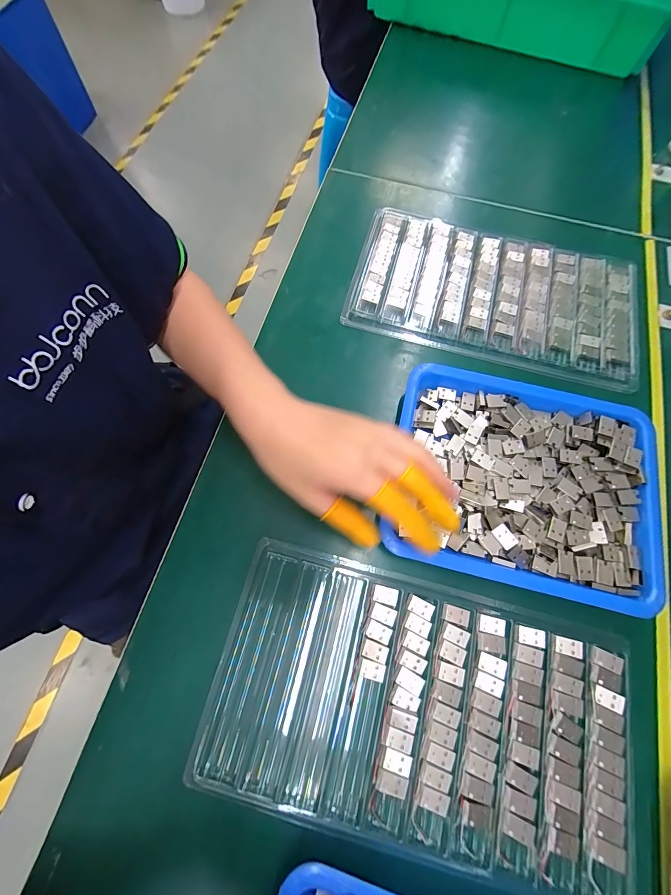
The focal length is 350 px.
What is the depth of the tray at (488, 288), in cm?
36.3
